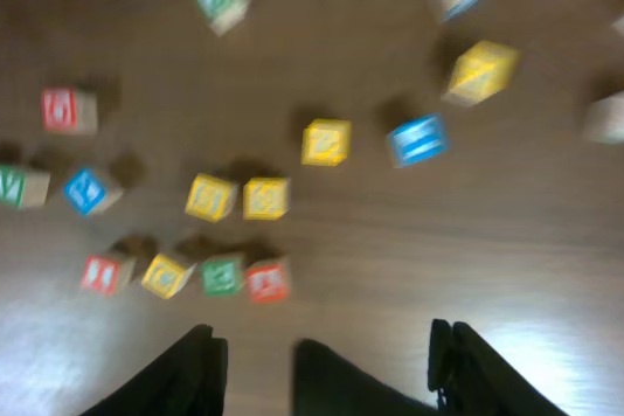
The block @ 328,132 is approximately 0.037 m in width.
